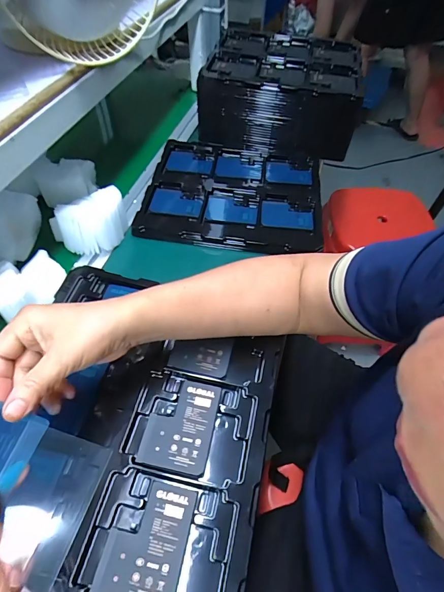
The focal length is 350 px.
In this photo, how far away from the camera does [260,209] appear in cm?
61.4

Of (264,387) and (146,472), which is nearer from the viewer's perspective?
(146,472)

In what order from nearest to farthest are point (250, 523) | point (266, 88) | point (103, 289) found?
1. point (250, 523)
2. point (103, 289)
3. point (266, 88)

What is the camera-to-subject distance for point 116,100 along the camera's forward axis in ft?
3.168

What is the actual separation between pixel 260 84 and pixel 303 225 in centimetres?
28.6

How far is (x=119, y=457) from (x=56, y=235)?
373 millimetres

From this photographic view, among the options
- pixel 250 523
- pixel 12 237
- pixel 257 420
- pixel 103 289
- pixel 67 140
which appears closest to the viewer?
pixel 250 523

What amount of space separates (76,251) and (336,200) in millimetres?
790

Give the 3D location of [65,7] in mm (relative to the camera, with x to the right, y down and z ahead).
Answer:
(-185, -342, 409)

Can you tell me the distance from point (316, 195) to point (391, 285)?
403 mm

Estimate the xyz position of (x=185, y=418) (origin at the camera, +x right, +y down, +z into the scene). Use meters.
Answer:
(-0.037, 0.126, 0.355)

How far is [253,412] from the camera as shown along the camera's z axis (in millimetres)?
357

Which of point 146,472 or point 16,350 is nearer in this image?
point 16,350

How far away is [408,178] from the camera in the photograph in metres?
1.111

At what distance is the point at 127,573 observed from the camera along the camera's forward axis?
0.281m

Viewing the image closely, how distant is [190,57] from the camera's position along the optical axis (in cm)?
86.1

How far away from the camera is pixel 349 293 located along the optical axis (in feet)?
1.020

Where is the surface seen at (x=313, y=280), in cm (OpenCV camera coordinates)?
(9.9, -1.7, 37.4)

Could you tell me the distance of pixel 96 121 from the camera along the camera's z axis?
1.032 m

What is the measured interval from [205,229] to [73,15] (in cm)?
31.8

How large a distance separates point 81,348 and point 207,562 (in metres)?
0.210

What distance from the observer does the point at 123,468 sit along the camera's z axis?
0.322 meters

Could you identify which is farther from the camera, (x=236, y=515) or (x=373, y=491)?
(x=236, y=515)
